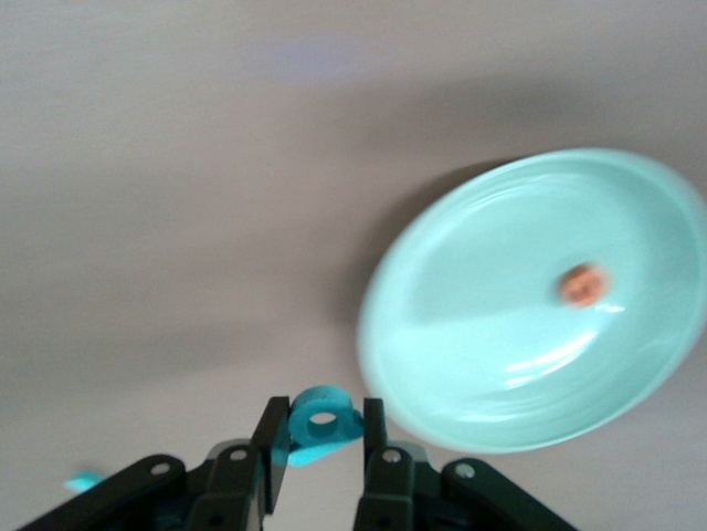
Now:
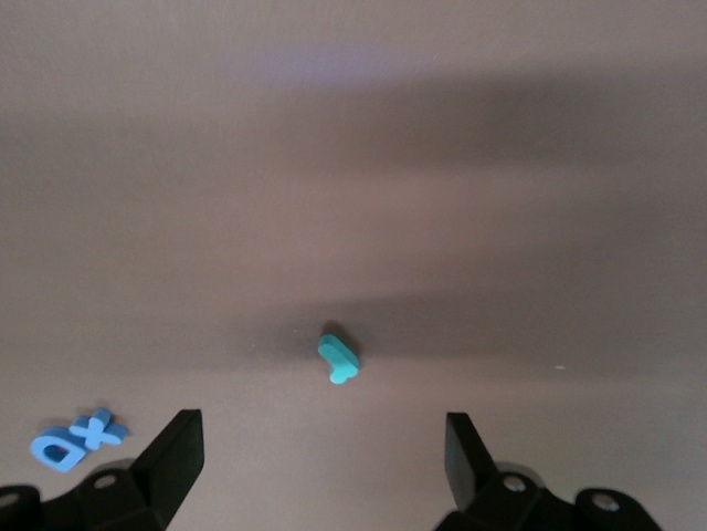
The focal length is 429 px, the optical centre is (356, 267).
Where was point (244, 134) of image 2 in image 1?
out of view
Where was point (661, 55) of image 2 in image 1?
[202, 293]
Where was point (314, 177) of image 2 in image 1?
[22, 382]
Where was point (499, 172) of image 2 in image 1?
[140, 363]
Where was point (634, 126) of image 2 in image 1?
[210, 328]
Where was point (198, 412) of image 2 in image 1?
on the gripper
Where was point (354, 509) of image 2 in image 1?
out of view
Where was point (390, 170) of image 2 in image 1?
[70, 372]
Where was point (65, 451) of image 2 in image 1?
out of view
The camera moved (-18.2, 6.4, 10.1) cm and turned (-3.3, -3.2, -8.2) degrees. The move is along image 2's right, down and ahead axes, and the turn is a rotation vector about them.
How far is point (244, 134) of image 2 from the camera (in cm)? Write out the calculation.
Same point in image 1: out of view, so can't triangulate
Depth by eye ≈ 16.9 cm
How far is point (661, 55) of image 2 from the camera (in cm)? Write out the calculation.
Same point in image 1: (202, 293)
Lens distortion: small
Corrected for the turn = (202, 293) rotated by (3.3, 3.2, 8.2) degrees = (228, 248)
Disparity in x = 228 - 661 = -433 px
Pixels from centre = 228 - 356 = -128 px
Depth = (focal length · move right - pixels from centre · move ahead) / disparity = (429 · (-18.2) - (-128) · 10.1) / (-433) = (-7807.8 - (-1292.8)) / (-433) = -6515 / (-433) = 15.0 cm
